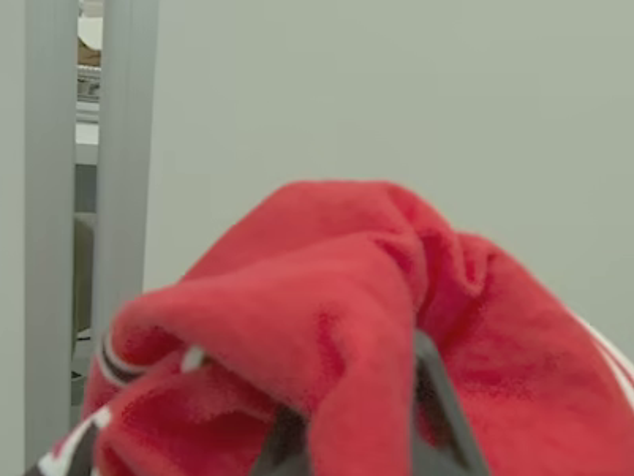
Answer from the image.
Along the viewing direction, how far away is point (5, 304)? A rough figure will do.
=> ~558mm
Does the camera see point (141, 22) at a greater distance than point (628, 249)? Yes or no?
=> no
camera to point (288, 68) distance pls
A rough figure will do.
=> ~609mm
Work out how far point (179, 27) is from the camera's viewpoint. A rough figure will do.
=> ~571mm
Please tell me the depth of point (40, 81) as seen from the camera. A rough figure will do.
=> ~544mm
